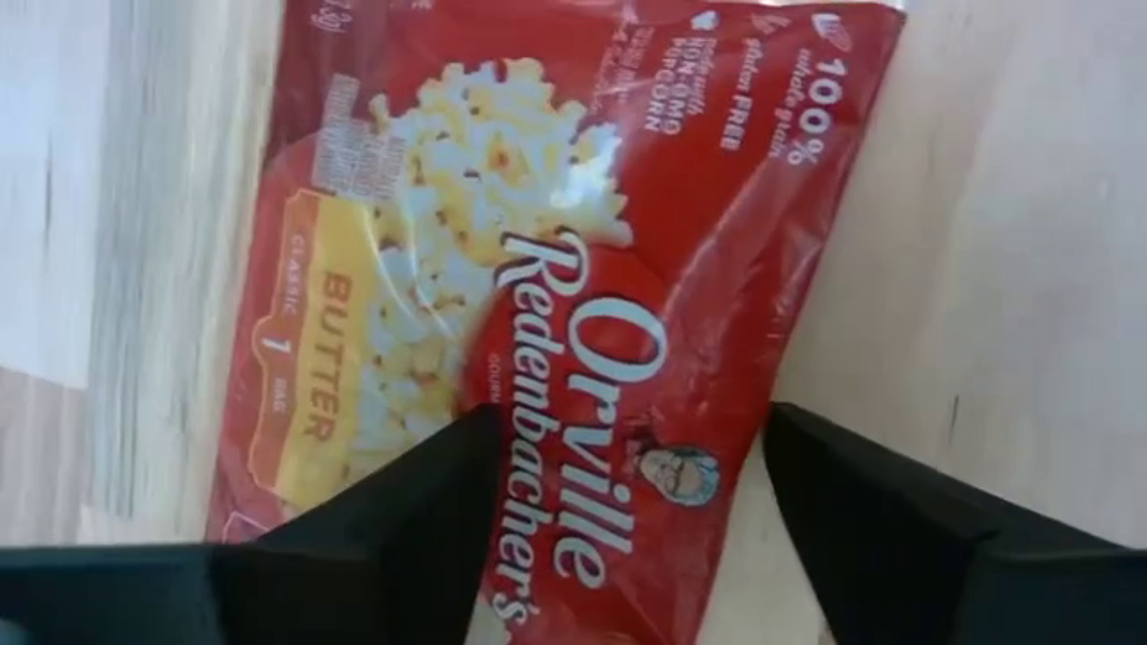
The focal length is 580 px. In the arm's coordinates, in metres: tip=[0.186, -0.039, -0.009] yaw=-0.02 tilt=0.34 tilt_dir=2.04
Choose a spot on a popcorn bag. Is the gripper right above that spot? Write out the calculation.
Popcorn bag: pixel (536, 269)
Going straight down, the gripper lands at: (632, 428)
Error right in the image ≈ -0.015 m
Error up in the image ≈ 0.030 m
Image right, in the arm's axes = (cos(yaw), sin(yaw)) = (cos(-0.02), sin(-0.02)) = (1.000, -0.020)
Image up, in the arm's axes = (-sin(yaw), cos(yaw)) = (0.020, 1.000)
Move = error right × image right + error up × image up = -0.015 × (1.000, -0.020) + 0.030 × (0.020, 1.000) = (-0.014, 0.030) m
Target = tip + move = (0.186, -0.039) + (-0.014, 0.030) = (0.172, -0.009) m
Distance to move = √((-0.014)² + 0.030²) = 0.033 m
Lined up (within 0.02 m)? 0.033 ≥ 0.02, so no
